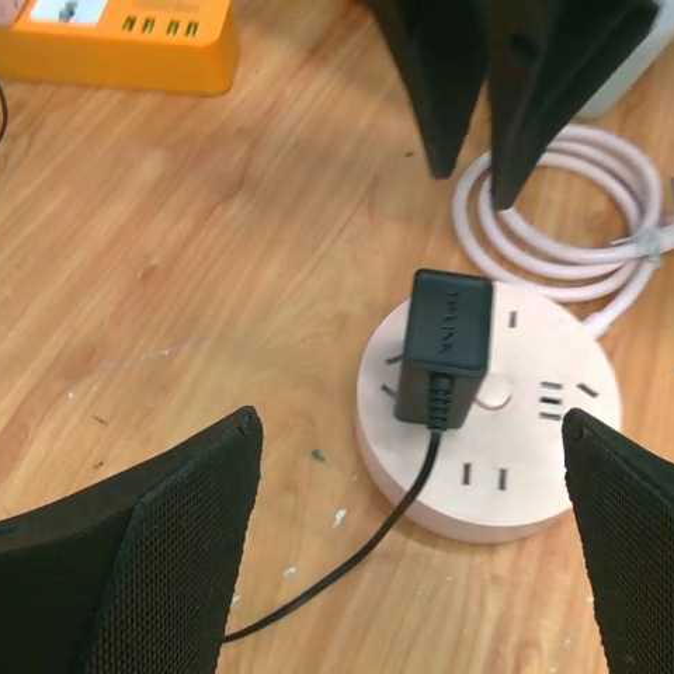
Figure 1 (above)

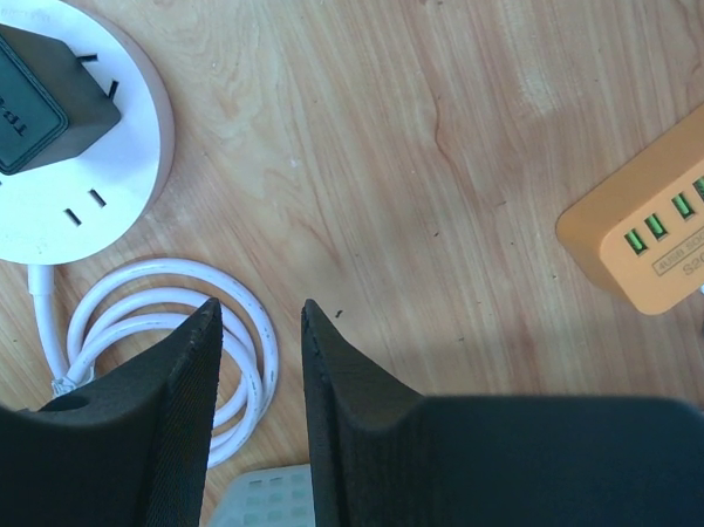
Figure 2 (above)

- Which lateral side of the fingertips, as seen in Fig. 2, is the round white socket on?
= left
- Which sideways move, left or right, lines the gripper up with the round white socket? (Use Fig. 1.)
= right
